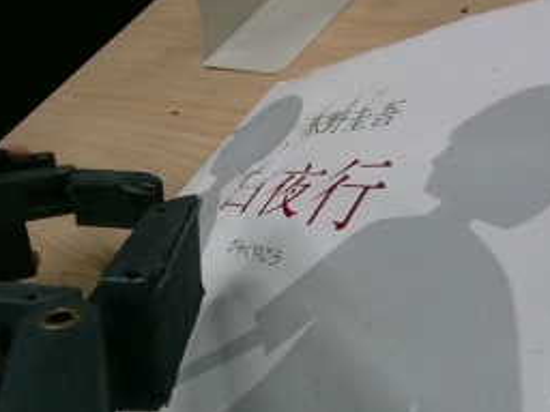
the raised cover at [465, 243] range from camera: 8.2 cm
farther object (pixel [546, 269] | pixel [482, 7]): Pixel [482, 7]
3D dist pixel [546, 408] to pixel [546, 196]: 3.6 cm
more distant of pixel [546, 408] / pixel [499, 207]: Pixel [499, 207]
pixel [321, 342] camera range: 8.4 cm
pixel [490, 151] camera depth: 9.2 cm
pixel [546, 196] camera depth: 7.9 cm
